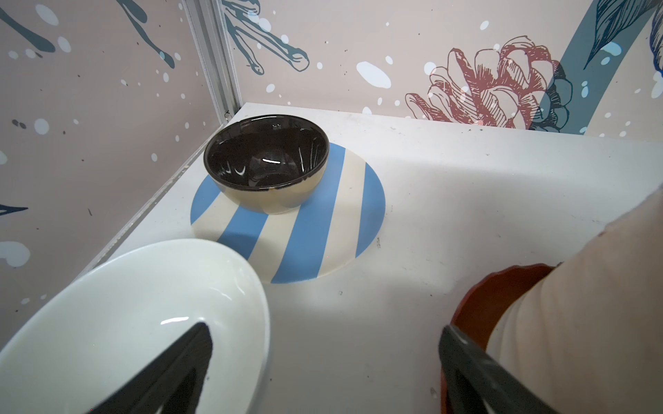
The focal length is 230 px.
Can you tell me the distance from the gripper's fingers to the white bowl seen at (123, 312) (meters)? ~0.122 meters.
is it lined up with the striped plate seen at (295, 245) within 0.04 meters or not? No.
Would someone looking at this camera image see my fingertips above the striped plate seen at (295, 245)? No.
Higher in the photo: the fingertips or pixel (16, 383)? The fingertips.
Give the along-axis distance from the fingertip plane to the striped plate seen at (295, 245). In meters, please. ~0.112 meters.
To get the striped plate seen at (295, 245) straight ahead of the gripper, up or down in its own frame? Down.
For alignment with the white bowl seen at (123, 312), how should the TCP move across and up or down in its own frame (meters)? 0.116 meters to the left / 0.024 meters down.
